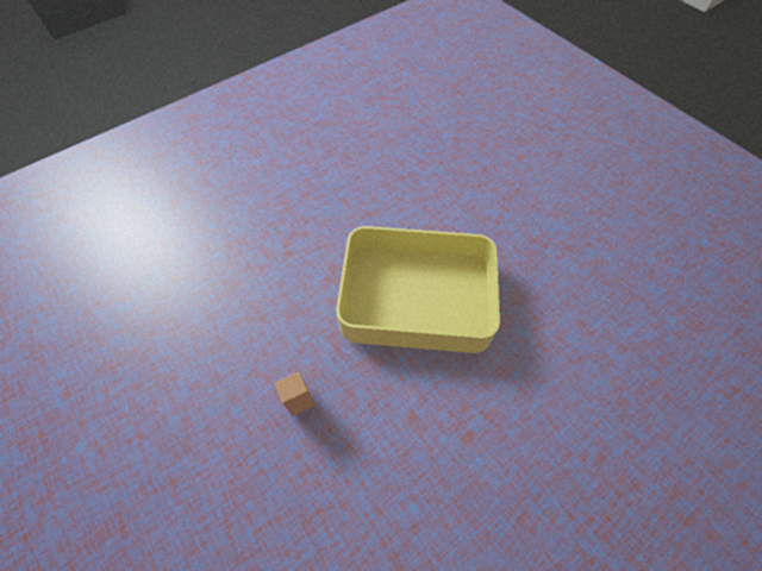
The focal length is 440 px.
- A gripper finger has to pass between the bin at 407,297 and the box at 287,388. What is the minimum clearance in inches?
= 2.9
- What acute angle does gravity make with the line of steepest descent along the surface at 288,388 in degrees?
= 90
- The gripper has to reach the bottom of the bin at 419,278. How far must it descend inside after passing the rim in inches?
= 1.8
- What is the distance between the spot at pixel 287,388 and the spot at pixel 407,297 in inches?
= 7.7
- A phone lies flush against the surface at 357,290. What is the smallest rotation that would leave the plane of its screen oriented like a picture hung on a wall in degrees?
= 90
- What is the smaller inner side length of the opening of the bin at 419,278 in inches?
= 5.3
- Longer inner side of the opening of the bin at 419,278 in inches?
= 7.1
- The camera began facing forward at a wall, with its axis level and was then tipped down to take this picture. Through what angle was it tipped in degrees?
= 61
